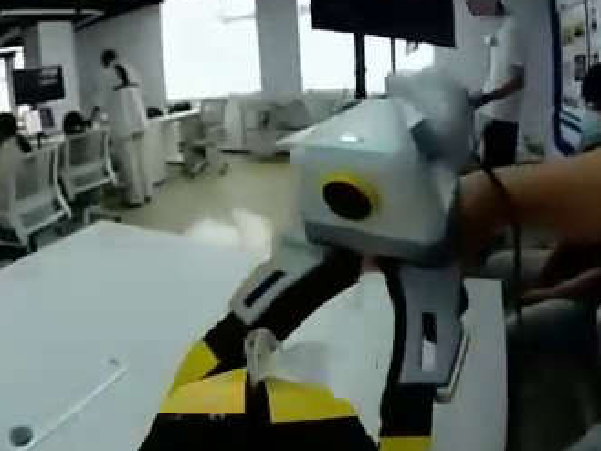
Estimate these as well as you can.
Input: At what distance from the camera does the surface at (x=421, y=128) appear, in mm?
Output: 156 mm or so.
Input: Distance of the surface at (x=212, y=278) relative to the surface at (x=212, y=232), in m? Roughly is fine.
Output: The distance is about 2.28 m.
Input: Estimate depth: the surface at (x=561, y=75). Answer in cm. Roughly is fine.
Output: Roughly 330 cm.
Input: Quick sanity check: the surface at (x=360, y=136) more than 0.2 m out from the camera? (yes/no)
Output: No
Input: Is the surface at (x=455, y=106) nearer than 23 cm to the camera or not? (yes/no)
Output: Yes
